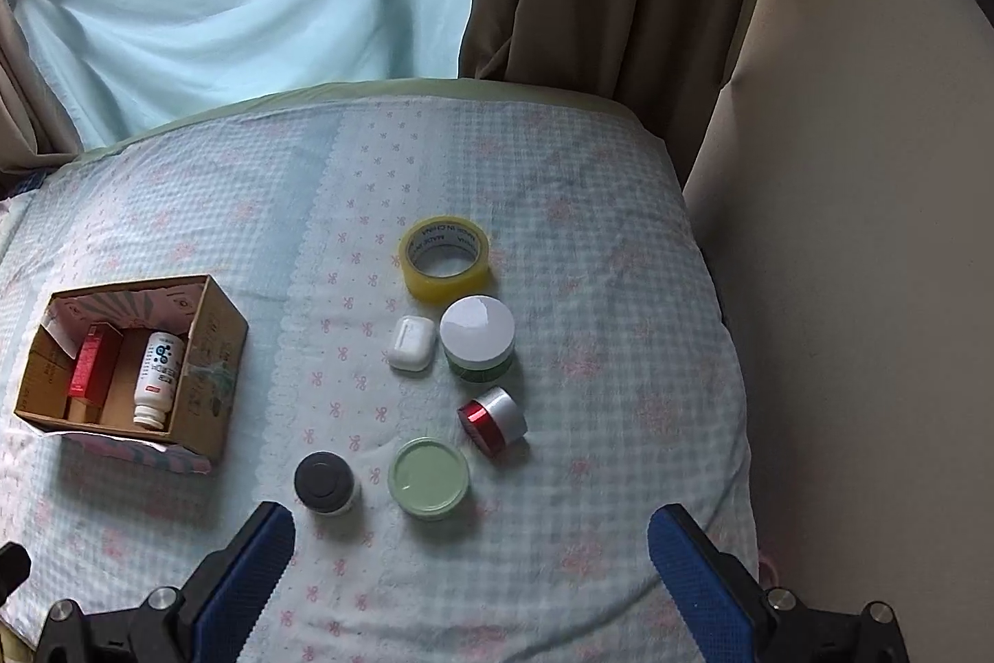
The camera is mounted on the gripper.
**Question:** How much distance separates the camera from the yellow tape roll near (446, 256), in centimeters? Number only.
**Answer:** 47.2

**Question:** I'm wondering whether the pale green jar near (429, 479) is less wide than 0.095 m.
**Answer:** yes

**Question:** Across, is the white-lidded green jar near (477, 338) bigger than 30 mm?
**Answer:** yes

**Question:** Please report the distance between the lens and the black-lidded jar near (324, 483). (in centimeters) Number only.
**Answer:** 34.0

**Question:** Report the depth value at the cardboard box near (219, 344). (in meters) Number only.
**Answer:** 0.377

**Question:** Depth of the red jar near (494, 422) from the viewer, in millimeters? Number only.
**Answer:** 357

